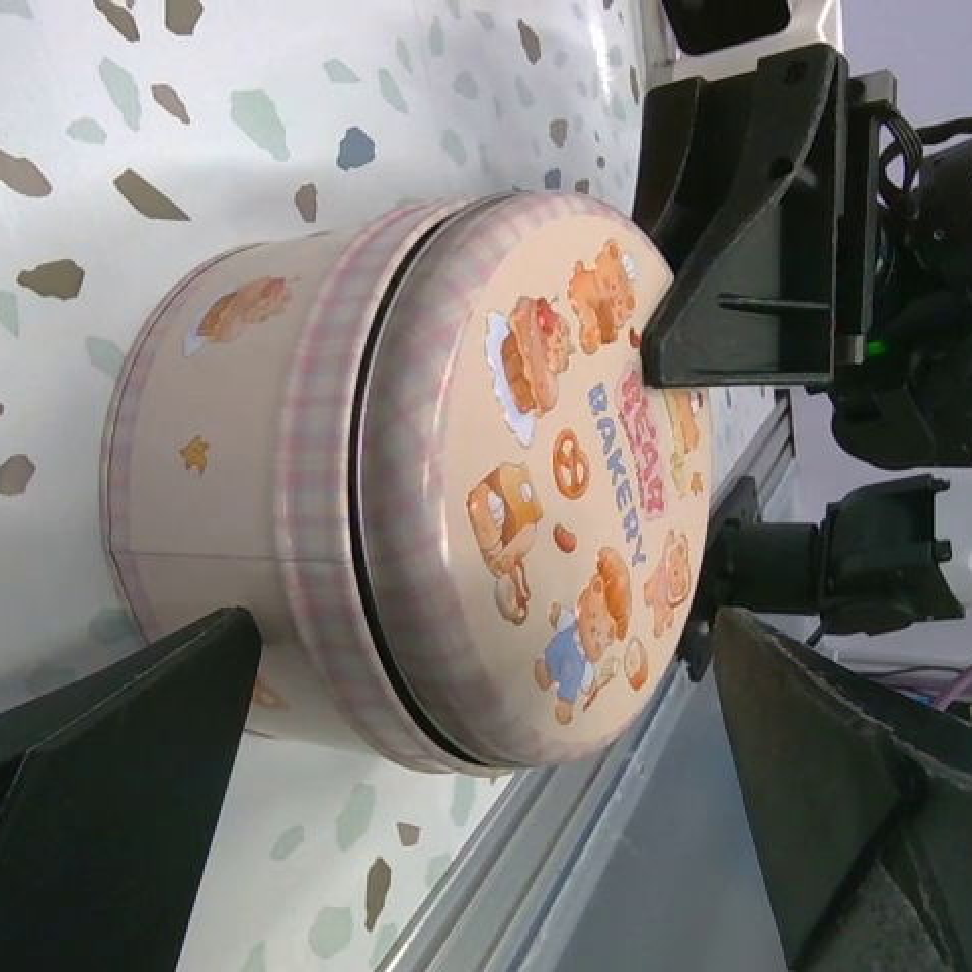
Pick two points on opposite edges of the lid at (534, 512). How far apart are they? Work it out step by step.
True size ≈ 12.0 cm
Edges: (534, 195), (534, 764)
Size in the image = 764 - 195 = 569 px
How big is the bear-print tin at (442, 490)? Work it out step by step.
True size ≈ 16.0 cm
Edges: (108, 531), (709, 458)
Size in the image = √((709 - 108)² + (531 - 458)²) = 605 px
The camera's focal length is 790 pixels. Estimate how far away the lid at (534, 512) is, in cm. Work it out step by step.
Depth = focal length × true size / size in the image = 790 × 12.0 / 569 = 16.7 cm
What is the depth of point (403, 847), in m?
0.251
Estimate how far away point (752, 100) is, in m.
0.247
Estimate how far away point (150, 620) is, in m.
0.164
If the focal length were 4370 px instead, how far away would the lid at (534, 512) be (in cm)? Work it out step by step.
Depth = focal length × true size / size in the image = 4370 × 12.0 / 569 = 92.2 cm
